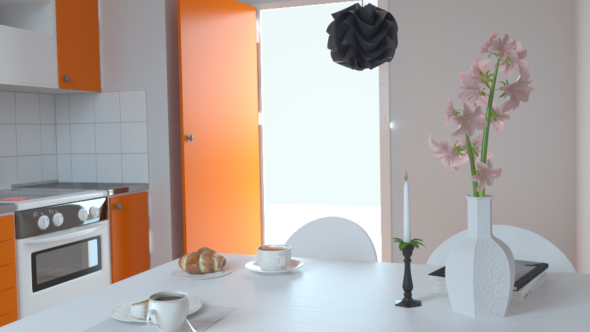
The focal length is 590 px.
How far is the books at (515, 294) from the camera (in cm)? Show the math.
Edge pixels: (428, 278), (547, 273)
Actual size ≈ 28.8 cm
Apparent size = √((547 − 428)² + (278 − 273)²) = 119 px
Depth = focal length × actual size ÷ apparent size = 590 × 28.8 ÷ 119 = 142.8 cm
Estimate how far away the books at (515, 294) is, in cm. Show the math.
Edge pixels: (428, 279), (547, 274)
Actual size ≈ 28.6 cm
Apparent size = √((547 − 428)² + (279 − 274)²) = 119 px
Depth = focal length × actual size ÷ apparent size = 590 × 28.6 ÷ 119 = 141.8 cm
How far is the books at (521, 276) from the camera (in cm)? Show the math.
Edge pixels: (429, 274), (540, 274)
Actual size ≈ 27.0 cm
Apparent size = 540 − 429 = 111 px
Depth = focal length × actual size ÷ apparent size = 590 × 27.0 ÷ 111 = 143.5 cm
